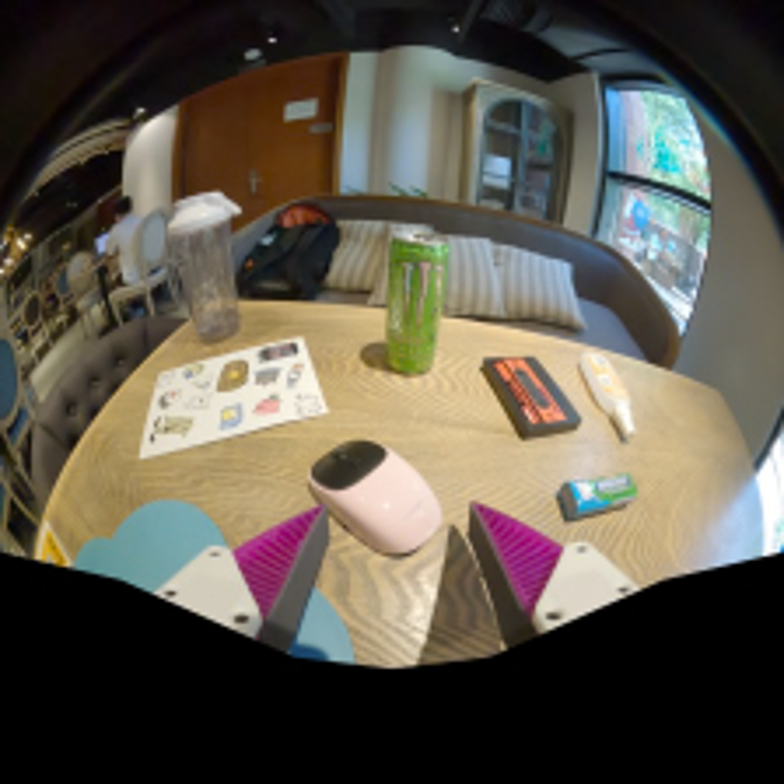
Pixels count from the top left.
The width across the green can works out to 52 mm.
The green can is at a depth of 261 mm.
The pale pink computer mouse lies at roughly 192 mm from the camera.
